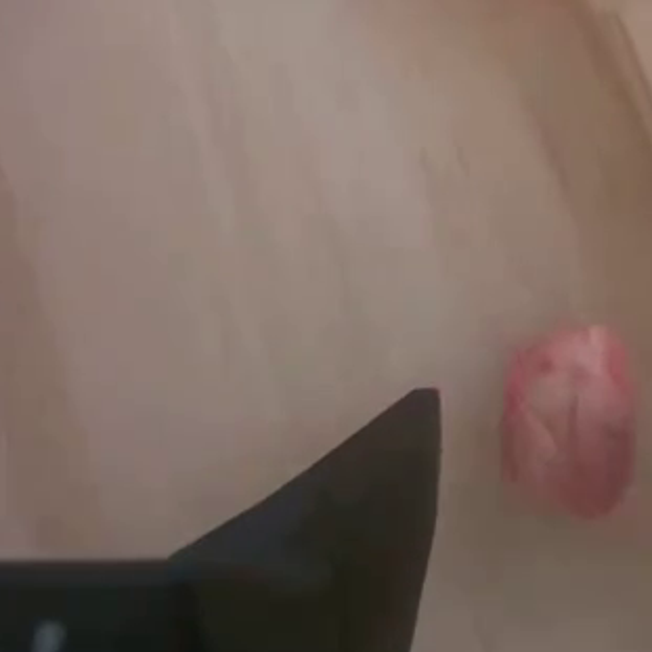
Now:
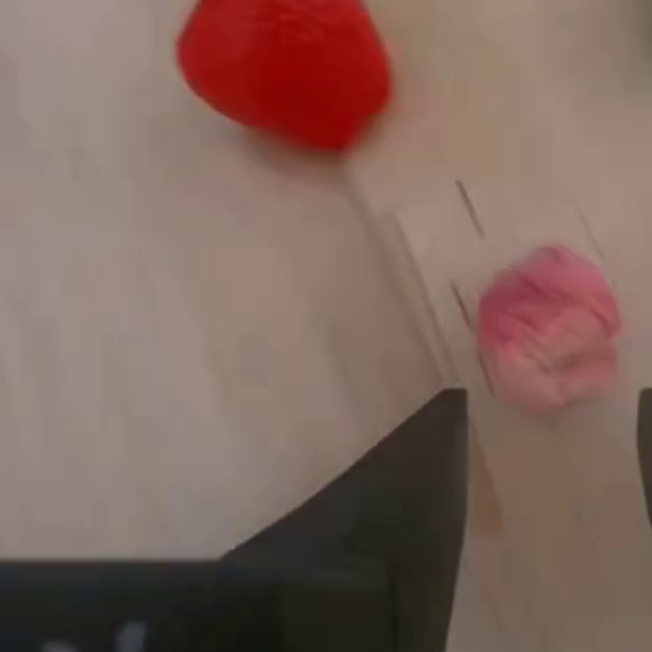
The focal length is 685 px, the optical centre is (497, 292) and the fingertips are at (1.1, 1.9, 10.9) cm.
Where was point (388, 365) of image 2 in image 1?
[610, 176]
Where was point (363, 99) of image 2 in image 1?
out of view
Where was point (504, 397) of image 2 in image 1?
out of view
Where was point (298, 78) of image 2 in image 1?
out of view
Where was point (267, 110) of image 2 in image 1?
out of view
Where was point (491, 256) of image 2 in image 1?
out of view
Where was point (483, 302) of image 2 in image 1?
out of view
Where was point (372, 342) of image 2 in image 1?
[592, 151]
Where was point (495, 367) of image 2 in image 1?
out of view
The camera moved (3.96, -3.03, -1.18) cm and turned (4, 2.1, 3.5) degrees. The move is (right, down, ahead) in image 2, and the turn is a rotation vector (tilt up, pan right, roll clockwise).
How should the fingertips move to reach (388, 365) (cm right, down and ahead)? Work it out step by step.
In image 1: (610, 176)
Lens distortion: small
Without the rotation = (610, 176) rotated by (-4, -2.1, -3.5) degrees = (578, 219)
Parallax in x = 578 − 388 = 190 px
Pixels from centre = 578 − 497 = 81 px
Depth = (focal length × move right − pixels from centre × move ahead) ÷ parallax = (685 × 3.96 − 81 × (-1.18)) ÷ 190 = (2712.6 − (-95.58)) ÷ 190 = 2808.18 ÷ 190 = 14.8 cm
Right of the camera = (x − centre x) × depth ÷ focal length = (388 − 497) × 14.8 ÷ 685 = -2.4 cm
Down from the camera = (y − centre y) × depth ÷ focal length = (365 − 292) × 14.8 ÷ 685 = 1.6 cm
From the fingertips = (right, down, depth) − fingertips = (-2.4, 1.6, 14.8) − (1.1, 1.9, 10.9) = (-3.5, -0.3, 3.9) cm
Between the fingers? no
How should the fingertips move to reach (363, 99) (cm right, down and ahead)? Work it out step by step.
In image 1: out of view, so can't triangulate
Depth ≈ 14.8 cm
Right of the camera = (x − centre x) × depth ÷ focal length = (363 − 497) × 14.8 ÷ 685 = -2.9 cm
Down from the camera = (y − centre y) × depth ÷ focal length = (99 − 292) × 14.8 ÷ 685 = -4.2 cm
From the fingertips = (right, down, depth) − fingertips = (-2.9, -4.2, 14.8) − (1.1, 1.9, 10.9) = (-4.0, -6.1, 3.9) cm
Between the fingers? no
